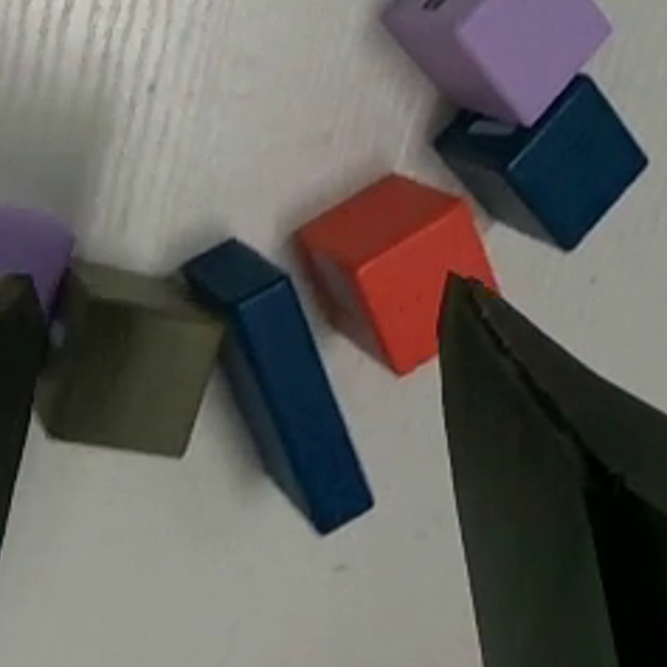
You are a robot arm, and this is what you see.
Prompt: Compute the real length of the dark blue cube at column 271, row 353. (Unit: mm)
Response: 65 millimeters end to end.

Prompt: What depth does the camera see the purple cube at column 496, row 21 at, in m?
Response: About 0.224 meters from the camera.

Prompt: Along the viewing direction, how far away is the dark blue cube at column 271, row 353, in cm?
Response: Estimated at 22.1 centimeters.

